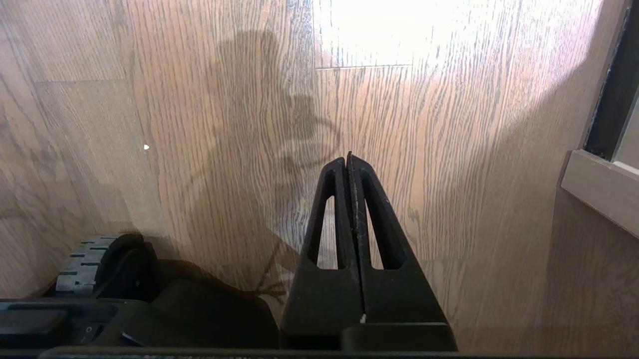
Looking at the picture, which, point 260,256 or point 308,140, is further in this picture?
point 260,256

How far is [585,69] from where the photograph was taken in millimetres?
431

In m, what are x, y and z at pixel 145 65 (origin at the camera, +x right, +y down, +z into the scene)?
(-0.230, -0.151, 0.430)

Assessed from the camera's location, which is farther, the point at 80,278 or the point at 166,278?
the point at 166,278

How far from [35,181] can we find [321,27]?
495 mm

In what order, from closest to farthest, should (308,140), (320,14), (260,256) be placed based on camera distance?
1. (320,14)
2. (308,140)
3. (260,256)

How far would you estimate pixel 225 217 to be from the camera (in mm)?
520

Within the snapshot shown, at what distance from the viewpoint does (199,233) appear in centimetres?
53.1

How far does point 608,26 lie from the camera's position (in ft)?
1.345

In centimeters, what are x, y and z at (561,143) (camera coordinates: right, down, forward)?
(37.1, -5.1, 47.1)

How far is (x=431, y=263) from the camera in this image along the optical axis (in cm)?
55.9

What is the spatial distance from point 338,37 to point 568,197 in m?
0.440

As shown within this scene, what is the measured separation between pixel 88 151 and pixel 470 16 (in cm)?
57.2

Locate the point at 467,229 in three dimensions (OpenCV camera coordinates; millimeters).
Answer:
(255, 87, 534)

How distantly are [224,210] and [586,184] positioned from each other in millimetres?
533

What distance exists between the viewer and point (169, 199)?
50.7 cm

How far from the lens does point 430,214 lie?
523 millimetres

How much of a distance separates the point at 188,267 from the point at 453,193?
0.463 meters

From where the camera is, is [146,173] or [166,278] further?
[166,278]

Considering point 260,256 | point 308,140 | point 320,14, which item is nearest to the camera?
point 320,14

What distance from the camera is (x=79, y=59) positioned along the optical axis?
1.404 feet

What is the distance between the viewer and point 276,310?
1.941 feet

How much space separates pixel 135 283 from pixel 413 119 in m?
0.479
